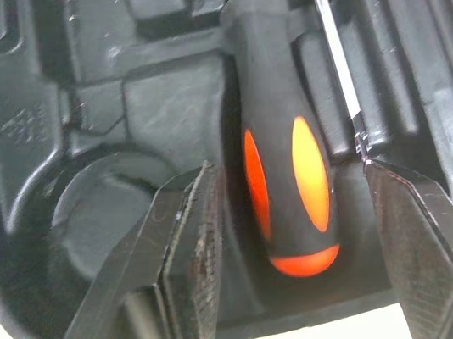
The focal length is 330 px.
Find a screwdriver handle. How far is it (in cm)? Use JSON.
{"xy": [283, 178], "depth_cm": 9.6}
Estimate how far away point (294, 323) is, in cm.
8.9
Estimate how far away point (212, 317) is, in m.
0.073
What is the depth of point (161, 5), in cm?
12.2
